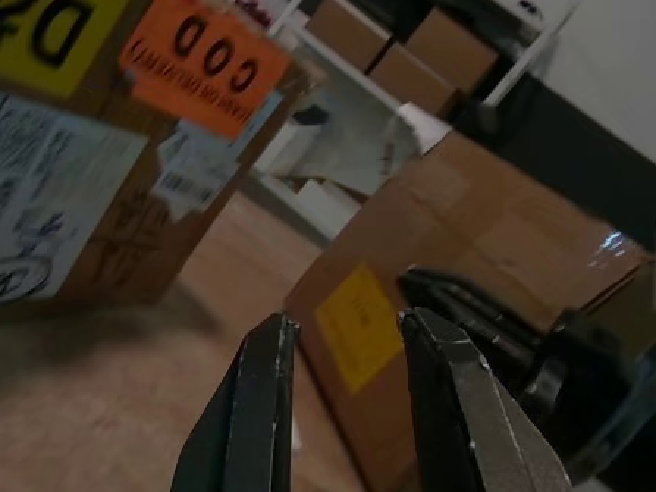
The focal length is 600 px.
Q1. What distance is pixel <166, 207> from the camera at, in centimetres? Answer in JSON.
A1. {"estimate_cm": 32.7}

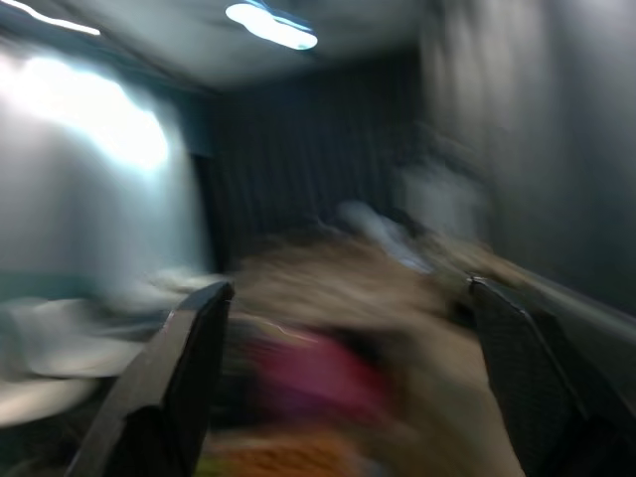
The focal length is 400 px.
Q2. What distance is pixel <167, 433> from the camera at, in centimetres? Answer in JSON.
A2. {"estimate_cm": 6.7}

